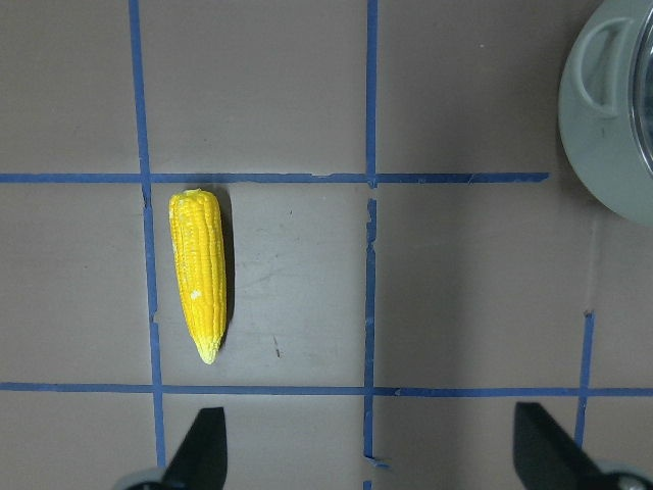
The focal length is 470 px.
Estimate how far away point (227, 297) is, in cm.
51.6
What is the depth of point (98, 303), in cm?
52.0
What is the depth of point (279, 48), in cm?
47.0
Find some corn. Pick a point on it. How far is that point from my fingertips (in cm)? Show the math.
Where the fingertips would meet: pixel (365, 416), depth ≈ 16.0 cm
Corn: pixel (196, 227), depth ≈ 46.6 cm
Ahead = object depth - fingertip depth = 46.6 - 16.0 = 30.6 cm
Right of the fingertips ≈ -14.5 cm
Down from the fingertips ≈ -7.5 cm
Distance = √(ahead² + right² + down²) = √(30.6² + (-14.5)² + (-7.5)²) = 34.7 cm
